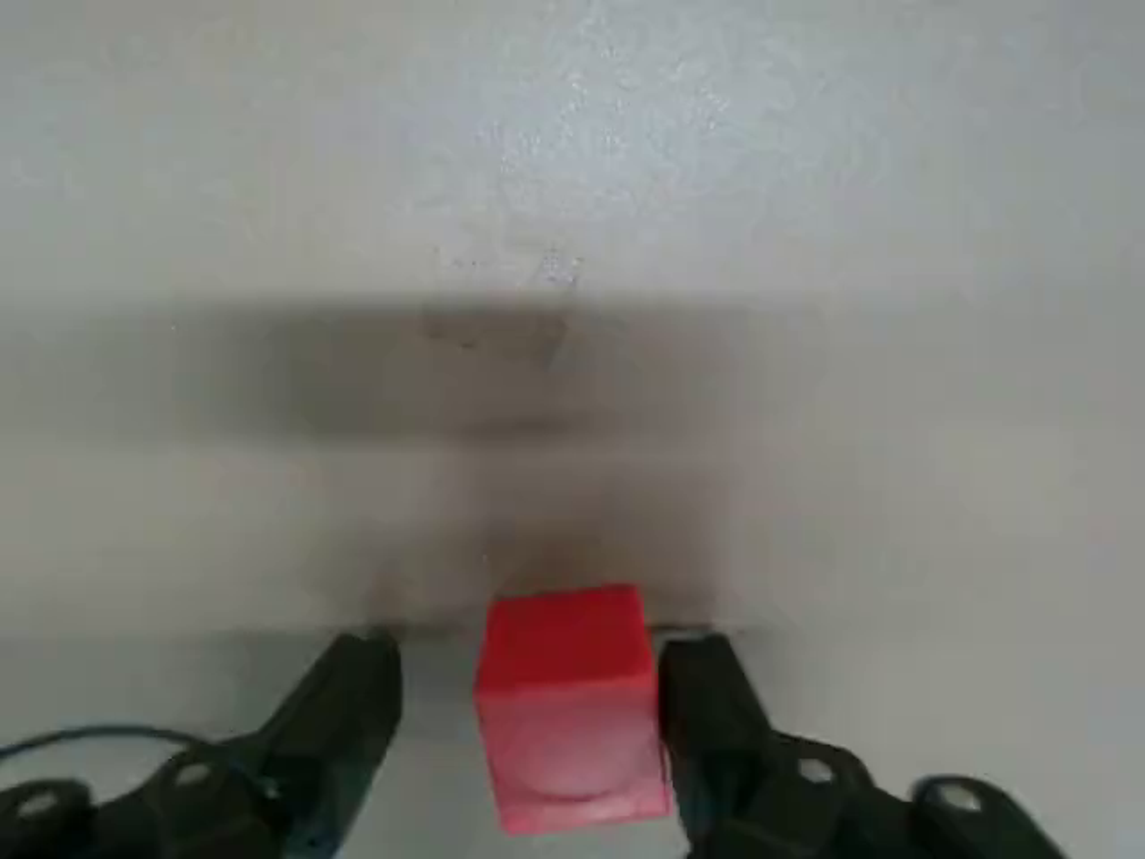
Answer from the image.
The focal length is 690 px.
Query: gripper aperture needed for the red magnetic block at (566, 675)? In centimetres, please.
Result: 3.3 cm
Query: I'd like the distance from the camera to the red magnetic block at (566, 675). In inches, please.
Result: 5.2 in
